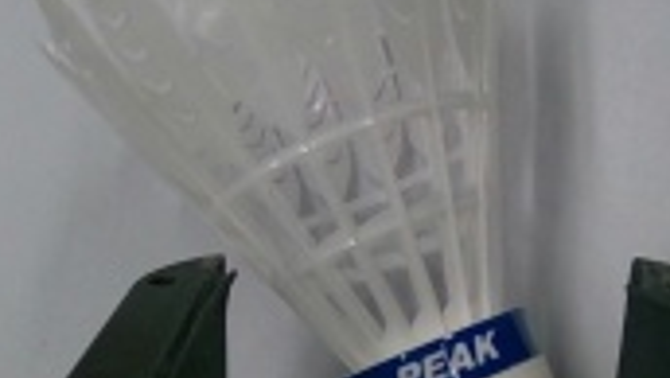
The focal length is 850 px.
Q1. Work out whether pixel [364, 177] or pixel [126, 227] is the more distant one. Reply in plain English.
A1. Pixel [126, 227], I'd say.

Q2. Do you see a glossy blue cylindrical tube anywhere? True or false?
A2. false

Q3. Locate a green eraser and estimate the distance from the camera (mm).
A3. I can't see the green eraser here.

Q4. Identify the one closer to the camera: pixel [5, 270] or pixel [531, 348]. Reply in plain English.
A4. Closer: pixel [531, 348]

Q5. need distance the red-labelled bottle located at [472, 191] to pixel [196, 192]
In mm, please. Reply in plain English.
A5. I can't tell, because I don't see any red-labelled bottle.

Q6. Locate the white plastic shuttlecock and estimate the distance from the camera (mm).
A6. [356, 161], 91 mm

